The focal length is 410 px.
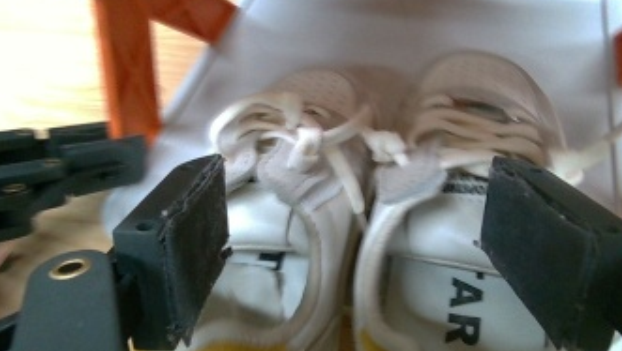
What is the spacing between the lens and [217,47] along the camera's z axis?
266 mm

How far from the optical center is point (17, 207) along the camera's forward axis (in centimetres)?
15.7

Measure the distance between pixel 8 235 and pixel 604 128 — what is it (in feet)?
0.85

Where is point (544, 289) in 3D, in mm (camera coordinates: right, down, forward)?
(45, 22, 78)

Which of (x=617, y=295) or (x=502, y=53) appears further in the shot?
(x=502, y=53)

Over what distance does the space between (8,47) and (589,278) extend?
40.5 cm

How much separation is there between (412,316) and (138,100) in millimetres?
170

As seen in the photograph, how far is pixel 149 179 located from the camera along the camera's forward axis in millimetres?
218

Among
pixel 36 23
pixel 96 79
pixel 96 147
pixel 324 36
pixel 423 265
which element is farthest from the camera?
pixel 36 23

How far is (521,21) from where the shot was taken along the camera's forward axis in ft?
0.77

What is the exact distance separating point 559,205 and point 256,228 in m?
0.10

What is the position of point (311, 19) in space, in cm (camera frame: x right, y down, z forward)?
(0.0, -10.3, 26.8)

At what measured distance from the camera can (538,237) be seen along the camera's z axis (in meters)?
0.08

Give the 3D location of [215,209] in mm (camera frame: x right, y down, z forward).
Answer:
(-22, 8, 93)

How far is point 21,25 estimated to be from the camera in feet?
1.12

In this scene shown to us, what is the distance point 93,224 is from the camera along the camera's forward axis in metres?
0.22

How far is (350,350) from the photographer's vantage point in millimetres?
163

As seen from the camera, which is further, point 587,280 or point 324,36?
point 324,36

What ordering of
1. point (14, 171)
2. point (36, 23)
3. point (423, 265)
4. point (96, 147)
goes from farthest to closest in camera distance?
point (36, 23), point (96, 147), point (14, 171), point (423, 265)

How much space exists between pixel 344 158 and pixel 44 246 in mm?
172

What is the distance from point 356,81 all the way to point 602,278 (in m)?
0.18

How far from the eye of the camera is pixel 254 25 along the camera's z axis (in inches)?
10.78

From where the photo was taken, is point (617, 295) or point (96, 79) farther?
point (96, 79)
